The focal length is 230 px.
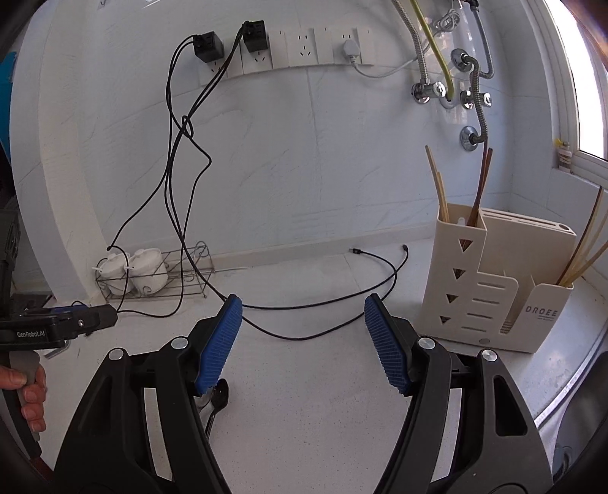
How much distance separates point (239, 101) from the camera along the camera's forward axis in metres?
0.378

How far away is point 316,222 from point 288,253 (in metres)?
0.091

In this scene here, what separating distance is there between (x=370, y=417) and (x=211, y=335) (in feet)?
0.712

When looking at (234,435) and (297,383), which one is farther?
(297,383)

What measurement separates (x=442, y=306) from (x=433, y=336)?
0.055 meters

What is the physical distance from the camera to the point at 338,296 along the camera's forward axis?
39.1 cm

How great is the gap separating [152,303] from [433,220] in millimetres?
685

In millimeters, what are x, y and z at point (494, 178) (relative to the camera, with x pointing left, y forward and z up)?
(-539, 473, 173)

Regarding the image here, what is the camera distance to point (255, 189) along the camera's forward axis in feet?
1.502

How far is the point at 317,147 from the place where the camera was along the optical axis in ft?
1.409

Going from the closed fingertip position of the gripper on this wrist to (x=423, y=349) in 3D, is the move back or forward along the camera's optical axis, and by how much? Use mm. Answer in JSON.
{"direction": "back", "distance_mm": 60}

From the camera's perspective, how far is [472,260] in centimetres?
20.0

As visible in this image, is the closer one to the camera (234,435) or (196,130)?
(234,435)

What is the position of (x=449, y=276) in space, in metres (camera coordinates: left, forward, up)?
(-0.166, 0.224, -0.041)

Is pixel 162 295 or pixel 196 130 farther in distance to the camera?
pixel 162 295

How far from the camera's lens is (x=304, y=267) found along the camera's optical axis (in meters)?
0.488

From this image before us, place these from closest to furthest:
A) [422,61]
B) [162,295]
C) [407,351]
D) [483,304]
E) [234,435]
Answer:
[407,351], [234,435], [483,304], [422,61], [162,295]

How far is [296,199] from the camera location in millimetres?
472

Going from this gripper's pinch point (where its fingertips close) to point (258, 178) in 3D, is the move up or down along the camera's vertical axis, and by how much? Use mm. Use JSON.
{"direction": "up", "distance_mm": 159}

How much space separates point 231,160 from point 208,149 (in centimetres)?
5.4

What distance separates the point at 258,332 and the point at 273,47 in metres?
0.503

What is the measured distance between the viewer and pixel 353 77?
36.8 cm

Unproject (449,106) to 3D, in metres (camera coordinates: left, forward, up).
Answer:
(-0.338, 0.390, 0.306)

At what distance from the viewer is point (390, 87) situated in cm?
37.7

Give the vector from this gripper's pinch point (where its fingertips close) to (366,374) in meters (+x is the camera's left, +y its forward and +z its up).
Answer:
(-0.078, 0.115, -0.127)

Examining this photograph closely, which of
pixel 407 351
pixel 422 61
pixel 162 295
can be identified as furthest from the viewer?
pixel 162 295

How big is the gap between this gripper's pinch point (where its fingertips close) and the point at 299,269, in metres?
0.355
